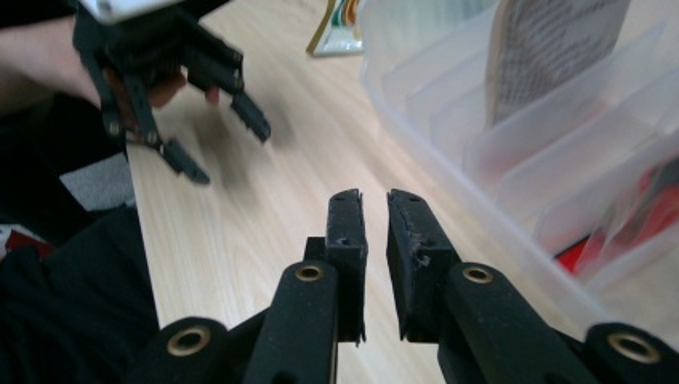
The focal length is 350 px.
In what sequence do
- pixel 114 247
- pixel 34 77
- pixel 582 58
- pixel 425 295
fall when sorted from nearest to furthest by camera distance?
pixel 425 295 → pixel 582 58 → pixel 34 77 → pixel 114 247

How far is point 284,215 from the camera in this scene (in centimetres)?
25.8

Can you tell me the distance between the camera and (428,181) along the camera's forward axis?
23.9 centimetres

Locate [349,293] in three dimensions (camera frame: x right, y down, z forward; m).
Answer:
(0.002, 0.022, 0.076)

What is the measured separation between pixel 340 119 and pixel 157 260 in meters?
0.185

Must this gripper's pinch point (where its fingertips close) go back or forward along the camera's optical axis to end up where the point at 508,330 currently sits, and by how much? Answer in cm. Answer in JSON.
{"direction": "back", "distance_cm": 5.9}

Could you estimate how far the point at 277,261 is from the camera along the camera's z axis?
0.237 m

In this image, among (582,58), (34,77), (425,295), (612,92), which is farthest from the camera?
(34,77)

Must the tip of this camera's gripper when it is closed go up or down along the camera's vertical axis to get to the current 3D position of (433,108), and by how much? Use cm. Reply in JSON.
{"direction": "up", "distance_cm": 5.6}

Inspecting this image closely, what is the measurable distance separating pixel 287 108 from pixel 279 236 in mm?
137

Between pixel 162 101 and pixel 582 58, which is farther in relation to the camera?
pixel 162 101

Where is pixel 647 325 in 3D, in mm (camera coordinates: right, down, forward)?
(142, 61, 159)

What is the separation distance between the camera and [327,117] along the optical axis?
12.03 inches

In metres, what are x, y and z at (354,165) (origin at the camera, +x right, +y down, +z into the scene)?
(0.012, -0.020, 0.265)

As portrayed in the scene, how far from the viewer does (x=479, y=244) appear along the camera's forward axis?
0.205 m

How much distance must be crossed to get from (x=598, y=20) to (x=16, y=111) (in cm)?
45.7

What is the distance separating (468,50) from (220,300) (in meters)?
0.232

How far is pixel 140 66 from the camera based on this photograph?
233 millimetres

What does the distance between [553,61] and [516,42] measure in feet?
0.112

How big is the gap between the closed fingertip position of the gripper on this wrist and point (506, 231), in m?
0.086

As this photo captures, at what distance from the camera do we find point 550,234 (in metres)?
0.161

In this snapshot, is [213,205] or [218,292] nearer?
[218,292]

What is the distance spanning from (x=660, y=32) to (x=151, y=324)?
412 mm

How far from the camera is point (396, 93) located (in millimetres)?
224

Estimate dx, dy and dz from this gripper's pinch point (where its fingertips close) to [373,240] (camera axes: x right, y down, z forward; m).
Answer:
(0.014, 0.025, 0.113)

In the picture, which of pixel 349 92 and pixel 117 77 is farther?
pixel 349 92

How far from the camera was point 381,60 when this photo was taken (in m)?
0.248
